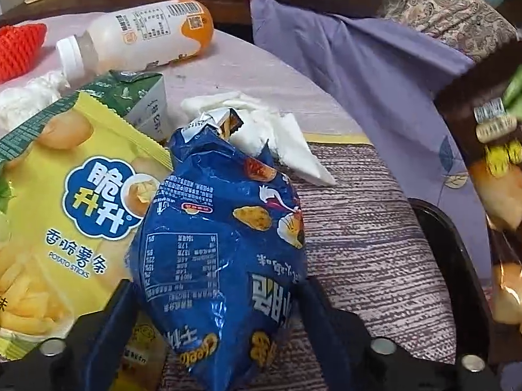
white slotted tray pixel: not found
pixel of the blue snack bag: (218, 247)
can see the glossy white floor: 0
